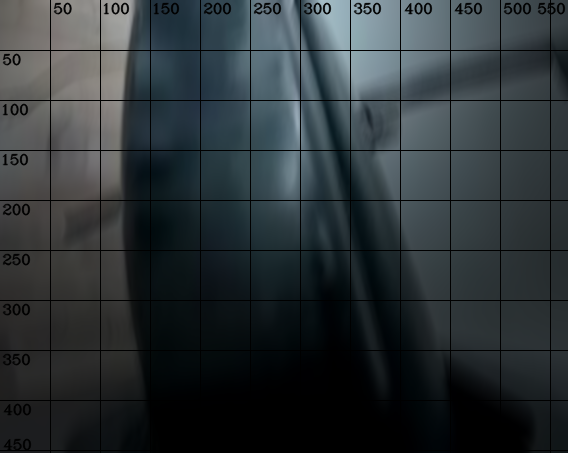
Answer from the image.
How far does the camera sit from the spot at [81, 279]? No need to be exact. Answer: 0.51 meters
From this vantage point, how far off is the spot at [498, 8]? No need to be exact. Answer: 0.38 meters
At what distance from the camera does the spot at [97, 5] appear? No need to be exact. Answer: 0.62 meters
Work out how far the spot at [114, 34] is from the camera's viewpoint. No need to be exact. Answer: 0.65 meters
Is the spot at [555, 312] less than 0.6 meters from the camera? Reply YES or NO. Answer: YES
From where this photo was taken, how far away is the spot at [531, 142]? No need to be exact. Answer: 0.37 meters
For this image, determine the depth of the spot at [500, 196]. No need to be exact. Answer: 0.42 meters
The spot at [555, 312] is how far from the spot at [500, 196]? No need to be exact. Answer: 0.23 meters
